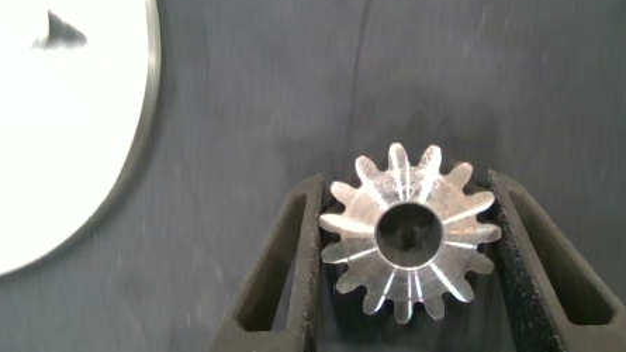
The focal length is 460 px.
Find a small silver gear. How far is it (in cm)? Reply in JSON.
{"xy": [407, 225], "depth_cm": 11.1}
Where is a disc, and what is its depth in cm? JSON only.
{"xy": [23, 162], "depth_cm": 12.8}
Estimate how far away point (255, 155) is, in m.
0.131
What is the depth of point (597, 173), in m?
0.124
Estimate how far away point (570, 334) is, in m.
0.074
